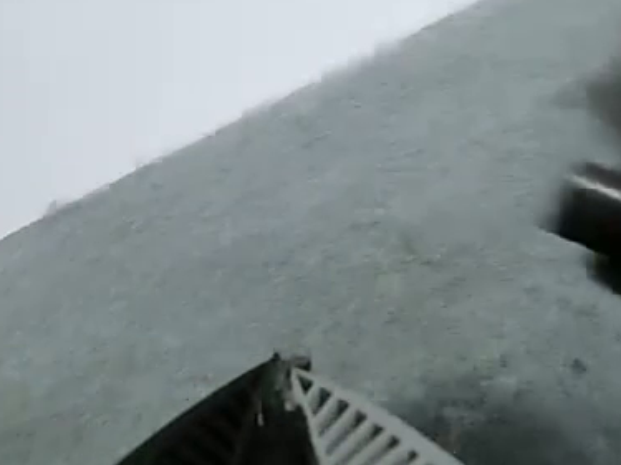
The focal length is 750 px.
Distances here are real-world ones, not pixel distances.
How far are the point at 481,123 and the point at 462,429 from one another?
0.632 ft

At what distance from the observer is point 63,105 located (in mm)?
433

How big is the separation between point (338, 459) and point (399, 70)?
37.9 centimetres

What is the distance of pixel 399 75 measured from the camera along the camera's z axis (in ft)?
1.484

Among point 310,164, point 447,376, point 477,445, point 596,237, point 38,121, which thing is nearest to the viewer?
point 596,237

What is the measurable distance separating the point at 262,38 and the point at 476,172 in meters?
0.168

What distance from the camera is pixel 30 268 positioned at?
0.398 metres

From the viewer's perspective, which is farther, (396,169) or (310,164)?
(310,164)

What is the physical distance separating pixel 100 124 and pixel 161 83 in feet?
0.143

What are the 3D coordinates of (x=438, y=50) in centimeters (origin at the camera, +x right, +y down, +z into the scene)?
(7.8, -11.2, 46.4)

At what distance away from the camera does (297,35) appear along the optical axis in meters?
0.453

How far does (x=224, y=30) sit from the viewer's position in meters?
0.439

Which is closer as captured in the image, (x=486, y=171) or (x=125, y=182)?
(x=486, y=171)

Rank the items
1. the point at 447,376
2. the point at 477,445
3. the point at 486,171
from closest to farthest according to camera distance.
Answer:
the point at 477,445 → the point at 447,376 → the point at 486,171

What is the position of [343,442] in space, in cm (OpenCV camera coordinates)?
(0.5, 3.1, 11.0)

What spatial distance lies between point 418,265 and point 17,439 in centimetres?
17.6

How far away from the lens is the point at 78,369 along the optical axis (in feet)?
1.050

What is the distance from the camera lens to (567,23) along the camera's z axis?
44.4 cm

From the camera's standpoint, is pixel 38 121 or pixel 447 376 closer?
pixel 447 376

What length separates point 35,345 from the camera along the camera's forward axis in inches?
13.51

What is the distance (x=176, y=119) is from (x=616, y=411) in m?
0.314

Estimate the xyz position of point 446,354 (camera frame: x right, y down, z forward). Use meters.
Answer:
(0.049, 0.044, 0.265)

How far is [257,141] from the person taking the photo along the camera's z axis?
1.437ft
